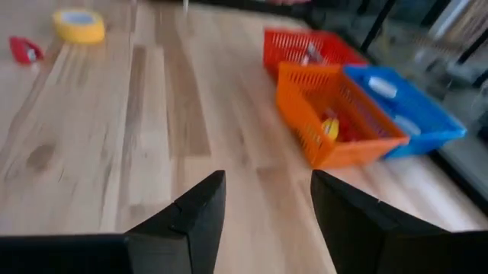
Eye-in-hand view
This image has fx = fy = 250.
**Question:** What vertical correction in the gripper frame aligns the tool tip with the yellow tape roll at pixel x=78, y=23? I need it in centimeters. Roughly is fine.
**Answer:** For the arm to point straight at the yellow tape roll at pixel x=78, y=23, its up/down shift in the end effector's frame is 9 cm up.

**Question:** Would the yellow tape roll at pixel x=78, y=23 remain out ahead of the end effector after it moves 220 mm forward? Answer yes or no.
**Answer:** yes

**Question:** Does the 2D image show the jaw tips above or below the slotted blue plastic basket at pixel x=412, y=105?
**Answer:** In the 2D image, the jaw tips are below the slotted blue plastic basket at pixel x=412, y=105.

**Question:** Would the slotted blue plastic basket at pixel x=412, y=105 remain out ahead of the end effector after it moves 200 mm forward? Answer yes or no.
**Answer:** yes

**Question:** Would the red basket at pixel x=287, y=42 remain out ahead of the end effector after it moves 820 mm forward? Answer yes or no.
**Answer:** no

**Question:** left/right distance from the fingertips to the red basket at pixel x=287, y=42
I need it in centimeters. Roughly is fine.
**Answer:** Roughly 6 cm right.

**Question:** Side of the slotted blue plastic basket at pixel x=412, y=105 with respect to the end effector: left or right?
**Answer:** Easy: right.

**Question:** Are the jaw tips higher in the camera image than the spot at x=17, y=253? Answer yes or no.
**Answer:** Yes.

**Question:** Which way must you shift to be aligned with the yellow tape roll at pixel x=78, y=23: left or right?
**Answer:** I'm going with left.

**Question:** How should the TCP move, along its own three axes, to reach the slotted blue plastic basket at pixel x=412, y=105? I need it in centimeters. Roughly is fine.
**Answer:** The gripper should go 24 cm right, 3 cm down and 28 cm forward.

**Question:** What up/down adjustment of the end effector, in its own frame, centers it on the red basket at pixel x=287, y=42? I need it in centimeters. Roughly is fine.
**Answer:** In the end effector's frame, the vertical correction needed to align with the red basket at pixel x=287, y=42 is 6 cm up.

